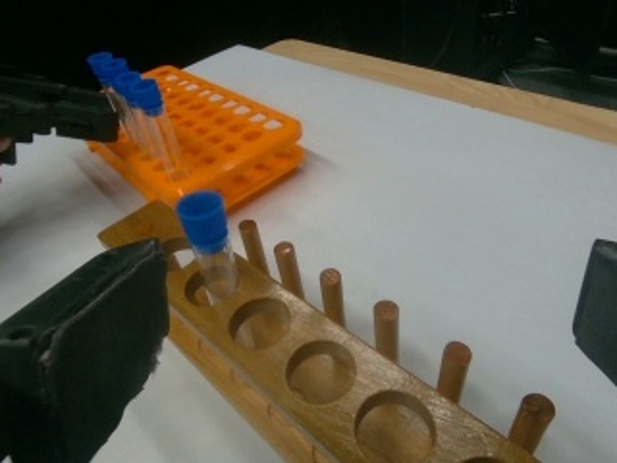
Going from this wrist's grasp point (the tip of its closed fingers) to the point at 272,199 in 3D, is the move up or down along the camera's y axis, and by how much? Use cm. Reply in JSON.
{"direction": "up", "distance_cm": 3.3}

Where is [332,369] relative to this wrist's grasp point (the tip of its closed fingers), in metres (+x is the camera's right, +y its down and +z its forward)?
(-0.005, 0.044, 0.042)

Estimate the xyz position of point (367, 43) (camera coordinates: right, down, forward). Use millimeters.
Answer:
(236, -749, 1654)

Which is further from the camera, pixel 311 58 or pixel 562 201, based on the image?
pixel 311 58

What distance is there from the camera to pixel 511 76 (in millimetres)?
1791

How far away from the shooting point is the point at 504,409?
0.199m

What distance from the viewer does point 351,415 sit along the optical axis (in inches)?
4.89

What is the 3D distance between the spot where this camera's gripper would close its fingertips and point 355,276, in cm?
16.6

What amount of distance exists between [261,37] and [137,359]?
5.120ft

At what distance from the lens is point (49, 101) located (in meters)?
0.325

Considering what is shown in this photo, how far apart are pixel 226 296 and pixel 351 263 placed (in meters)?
0.134

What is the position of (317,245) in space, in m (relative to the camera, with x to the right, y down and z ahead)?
(0.007, 0.010, 0.301)

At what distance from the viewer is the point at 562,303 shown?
23.6 centimetres

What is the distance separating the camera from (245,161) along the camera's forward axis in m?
0.317

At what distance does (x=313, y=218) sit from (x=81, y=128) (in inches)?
7.02

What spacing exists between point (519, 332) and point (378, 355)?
0.130 metres

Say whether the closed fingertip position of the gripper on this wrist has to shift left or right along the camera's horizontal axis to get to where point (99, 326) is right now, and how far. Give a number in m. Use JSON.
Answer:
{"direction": "left", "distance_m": 0.046}

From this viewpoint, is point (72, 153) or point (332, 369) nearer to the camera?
point (332, 369)

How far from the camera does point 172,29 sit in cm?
119.1

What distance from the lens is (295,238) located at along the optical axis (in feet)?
1.023

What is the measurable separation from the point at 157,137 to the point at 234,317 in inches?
6.99

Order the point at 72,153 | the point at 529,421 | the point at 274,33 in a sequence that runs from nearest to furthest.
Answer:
the point at 529,421, the point at 72,153, the point at 274,33

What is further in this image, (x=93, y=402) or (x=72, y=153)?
(x=72, y=153)

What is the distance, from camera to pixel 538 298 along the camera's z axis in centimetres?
24.1

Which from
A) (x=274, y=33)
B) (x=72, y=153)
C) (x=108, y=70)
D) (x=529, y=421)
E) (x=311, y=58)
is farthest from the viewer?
(x=274, y=33)

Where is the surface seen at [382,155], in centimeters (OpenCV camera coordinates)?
(6.7, -6.8, 37.4)
